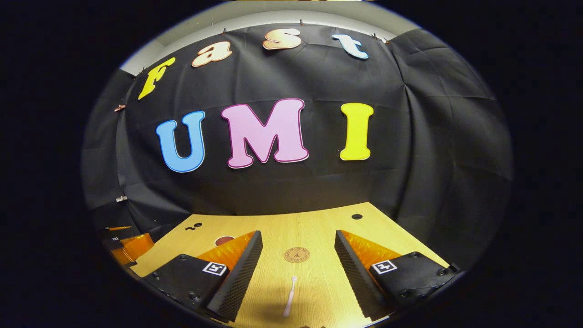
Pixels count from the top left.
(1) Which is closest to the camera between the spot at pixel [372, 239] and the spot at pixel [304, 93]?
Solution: spot at pixel [372, 239]
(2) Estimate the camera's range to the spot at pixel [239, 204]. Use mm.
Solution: 730
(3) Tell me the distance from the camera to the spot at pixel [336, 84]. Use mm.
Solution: 567
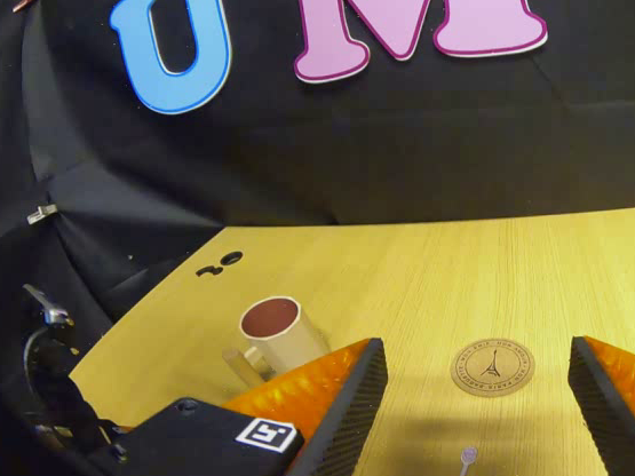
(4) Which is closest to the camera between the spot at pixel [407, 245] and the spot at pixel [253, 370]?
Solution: spot at pixel [253, 370]
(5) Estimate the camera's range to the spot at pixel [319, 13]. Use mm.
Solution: 431
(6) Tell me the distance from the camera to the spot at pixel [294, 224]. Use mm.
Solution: 811
